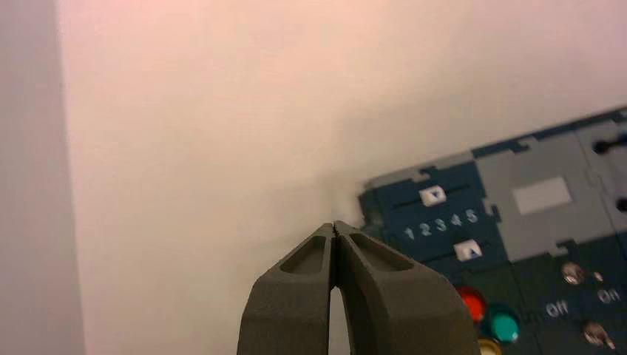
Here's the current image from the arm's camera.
Point (52, 26) is at a depth of 44.4 cm.
The distance between the lens and point (127, 224) is 40.5 cm.
The estimated depth of point (582, 29) from the camera is 39.4 cm.
